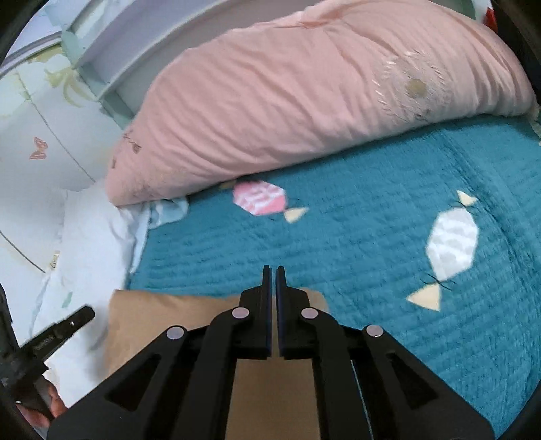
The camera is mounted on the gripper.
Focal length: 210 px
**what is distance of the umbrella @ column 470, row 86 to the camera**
I'd need a view that shows the umbrella, and this one doesn't.

